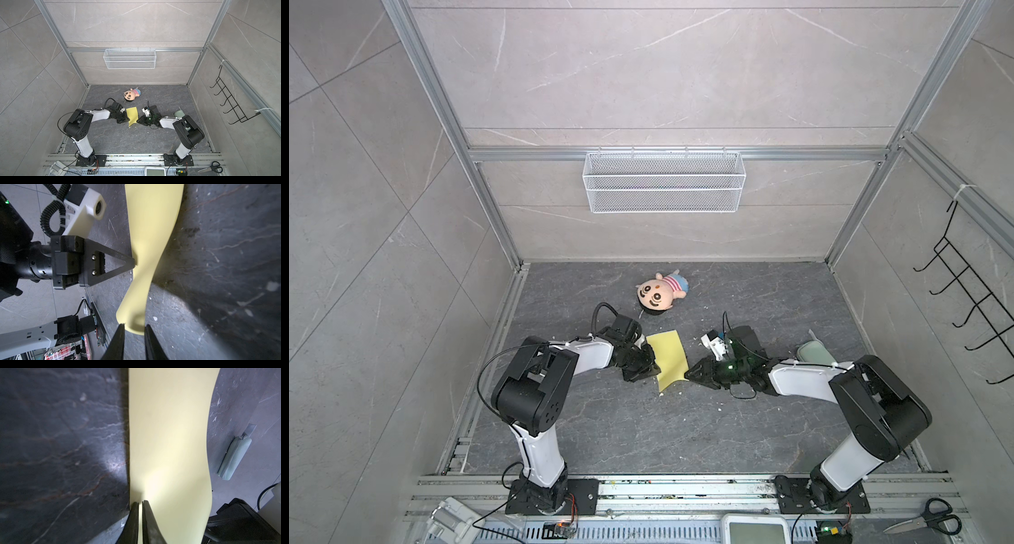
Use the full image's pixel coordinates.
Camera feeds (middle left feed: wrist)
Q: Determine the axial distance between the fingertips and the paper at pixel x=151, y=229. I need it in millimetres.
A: 78mm.
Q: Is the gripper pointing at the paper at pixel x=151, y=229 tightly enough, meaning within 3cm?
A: Nope.
